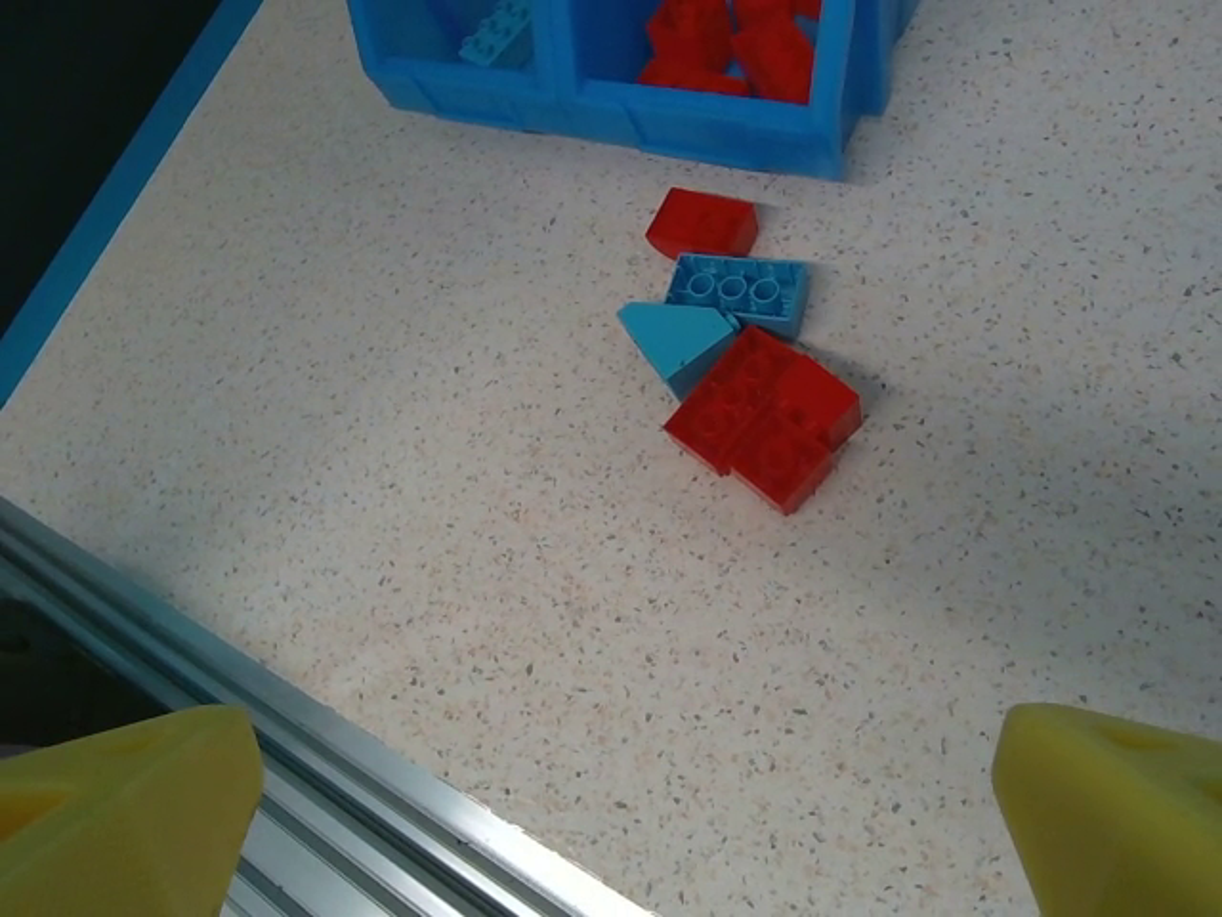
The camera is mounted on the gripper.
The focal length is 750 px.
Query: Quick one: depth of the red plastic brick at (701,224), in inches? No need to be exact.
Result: Roughly 15 in from the viewpoint.
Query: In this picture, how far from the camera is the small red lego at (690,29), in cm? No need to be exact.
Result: 40 cm, roughly.
